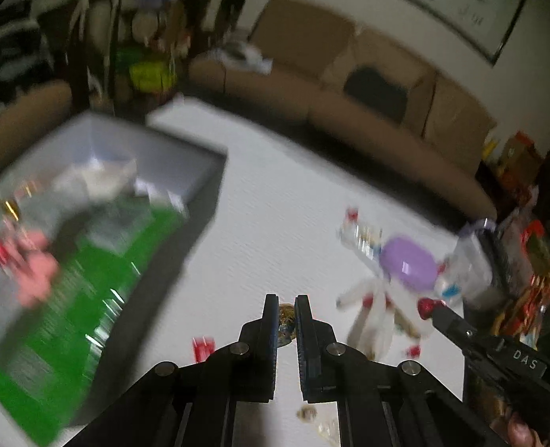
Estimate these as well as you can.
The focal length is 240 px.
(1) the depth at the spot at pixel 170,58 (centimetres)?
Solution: 99.4 cm
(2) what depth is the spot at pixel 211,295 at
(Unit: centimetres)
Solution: 28.2 cm
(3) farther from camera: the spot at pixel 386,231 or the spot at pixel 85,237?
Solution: the spot at pixel 386,231
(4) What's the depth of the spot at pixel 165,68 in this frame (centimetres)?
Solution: 102.6 cm
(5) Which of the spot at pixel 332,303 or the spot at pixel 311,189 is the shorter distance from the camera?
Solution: the spot at pixel 332,303
